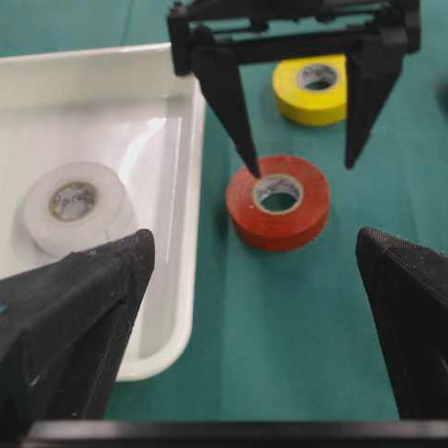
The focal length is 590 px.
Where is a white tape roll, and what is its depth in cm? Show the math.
Position in the image: (78, 209)
Opposite edges: (25, 223), (125, 191)
Apparent size = √((125 - 25)² + (223 - 191)²) = 105 px
Actual size ≈ 7.6 cm
Distance from the camera = focal length · actual size / apparent size = 590 · 7.6 / 105 = 42.7 cm
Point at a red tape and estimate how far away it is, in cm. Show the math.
Position in the image: (269, 231)
Opposite edges: (227, 203), (329, 203)
Apparent size = 329 - 227 = 102 px
Actual size ≈ 7.2 cm
Distance from the camera = focal length · actual size / apparent size = 590 · 7.2 / 102 = 41.6 cm
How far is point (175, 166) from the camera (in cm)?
47.6
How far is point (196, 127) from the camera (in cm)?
44.1
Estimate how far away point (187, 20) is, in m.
0.289
